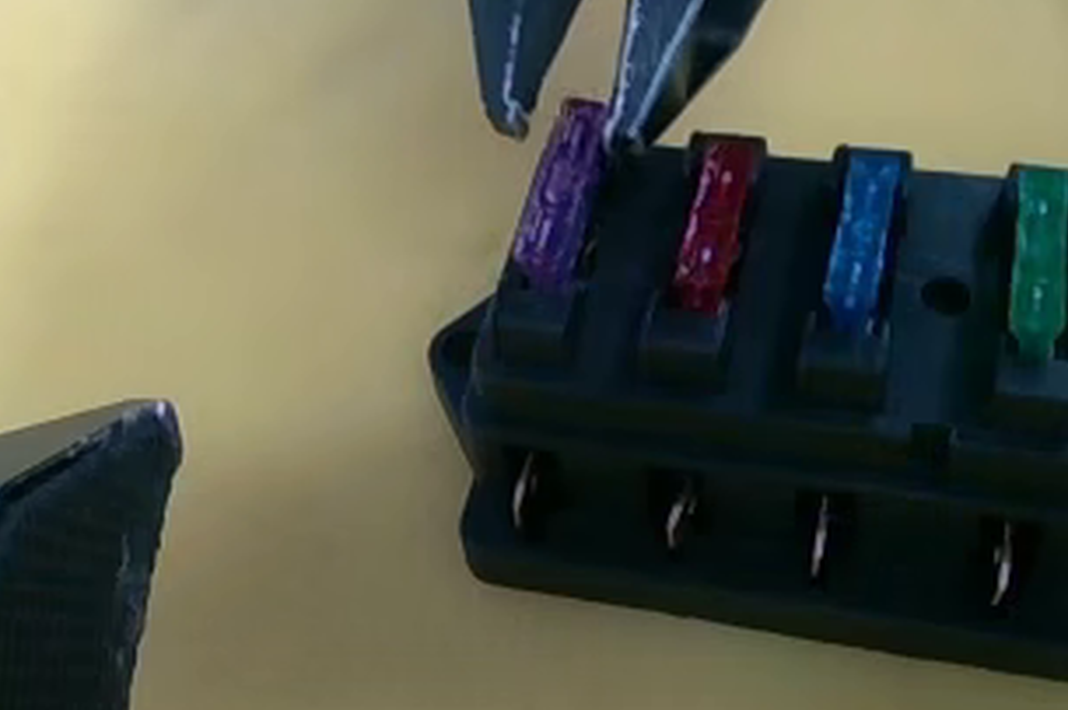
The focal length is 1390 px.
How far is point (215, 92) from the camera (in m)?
0.210
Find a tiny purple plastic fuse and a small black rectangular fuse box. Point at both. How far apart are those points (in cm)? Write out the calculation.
Tiny purple plastic fuse: at (558, 215), depth ~ 14.8 cm
Small black rectangular fuse box: at (800, 393), depth ~ 13.7 cm
Difference across the image ~ 3.0 cm
Depth difference = 14.8 - 13.7 = 1.1 cm
Straight-line distance = sqrt(difference across the image**2 + depth difference**2) = sqrt(3.0**2 + 1.1**2) = 3.2 cm
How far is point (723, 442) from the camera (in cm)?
13.9
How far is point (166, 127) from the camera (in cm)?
20.6
